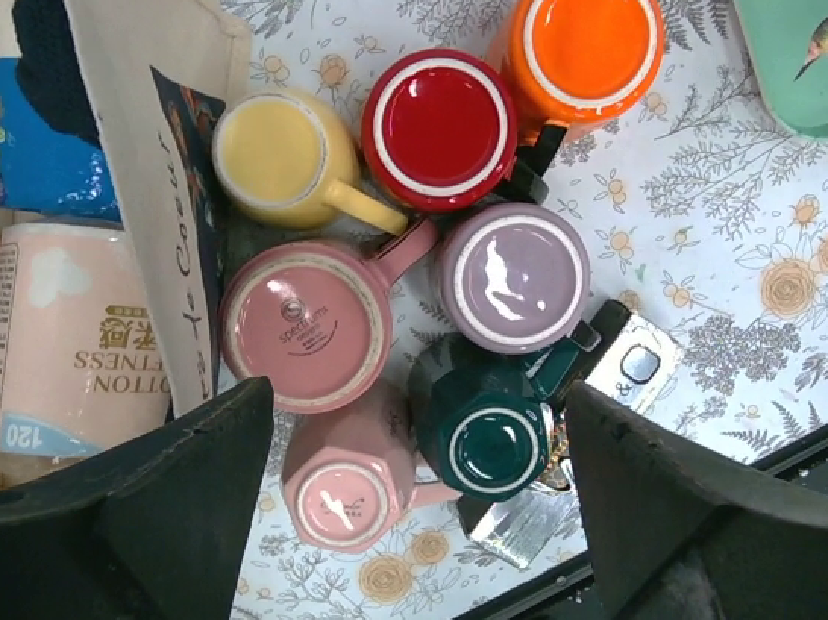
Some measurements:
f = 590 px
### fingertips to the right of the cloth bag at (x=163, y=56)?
yes

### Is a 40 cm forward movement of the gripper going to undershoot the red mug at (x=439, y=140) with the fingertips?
no

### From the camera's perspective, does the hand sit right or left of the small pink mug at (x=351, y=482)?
right

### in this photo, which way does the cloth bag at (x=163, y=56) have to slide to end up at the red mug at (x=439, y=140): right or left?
right

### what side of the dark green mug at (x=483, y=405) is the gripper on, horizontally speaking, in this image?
left

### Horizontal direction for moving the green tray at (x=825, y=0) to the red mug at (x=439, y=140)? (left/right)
left

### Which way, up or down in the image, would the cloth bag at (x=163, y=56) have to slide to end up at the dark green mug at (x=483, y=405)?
down

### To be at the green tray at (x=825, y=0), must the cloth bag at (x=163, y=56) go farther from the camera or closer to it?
farther

